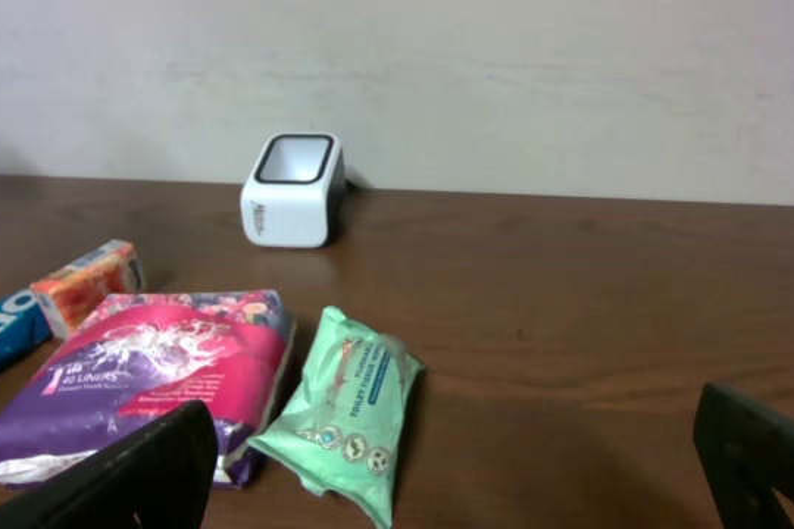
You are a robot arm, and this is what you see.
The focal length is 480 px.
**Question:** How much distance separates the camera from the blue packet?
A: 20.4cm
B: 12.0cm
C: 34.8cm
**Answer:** C

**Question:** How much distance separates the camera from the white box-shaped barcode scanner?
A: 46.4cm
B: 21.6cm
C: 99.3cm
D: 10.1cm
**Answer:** A

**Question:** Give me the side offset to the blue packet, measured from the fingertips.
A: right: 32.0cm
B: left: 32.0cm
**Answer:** B

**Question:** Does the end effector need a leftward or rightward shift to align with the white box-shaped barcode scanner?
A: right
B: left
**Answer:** B

